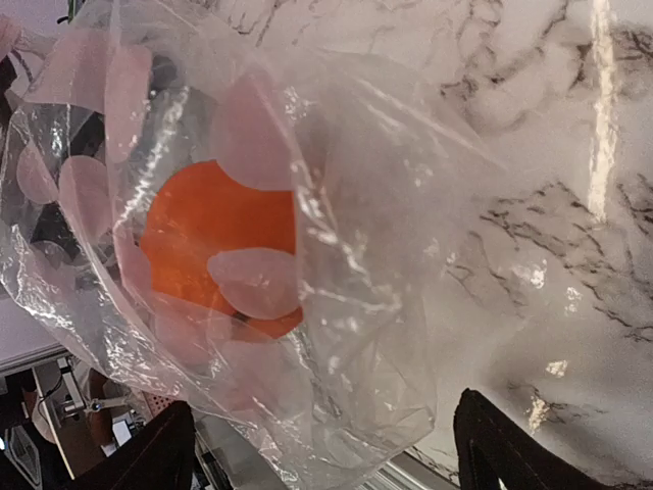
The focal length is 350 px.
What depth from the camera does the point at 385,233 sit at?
4.84 inches

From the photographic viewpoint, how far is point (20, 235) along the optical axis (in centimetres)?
12.8

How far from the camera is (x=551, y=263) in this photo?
7.8 centimetres

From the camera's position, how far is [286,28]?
13.7cm

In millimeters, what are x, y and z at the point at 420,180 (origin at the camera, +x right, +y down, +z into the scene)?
(32, -19, 106)

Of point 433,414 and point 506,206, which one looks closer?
point 506,206

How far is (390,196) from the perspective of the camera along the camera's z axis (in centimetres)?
11.8

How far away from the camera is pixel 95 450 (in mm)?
822

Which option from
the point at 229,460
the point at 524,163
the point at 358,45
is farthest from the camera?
the point at 229,460

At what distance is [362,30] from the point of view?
0.349ft

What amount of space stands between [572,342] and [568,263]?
22 mm

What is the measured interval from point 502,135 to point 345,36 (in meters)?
0.069

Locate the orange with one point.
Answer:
[214,234]

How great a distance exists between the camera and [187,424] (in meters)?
0.091

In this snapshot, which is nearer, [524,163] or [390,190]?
[524,163]

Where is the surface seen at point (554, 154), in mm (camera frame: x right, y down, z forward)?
(58, -21, 71)

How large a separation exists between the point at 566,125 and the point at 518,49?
2.3cm
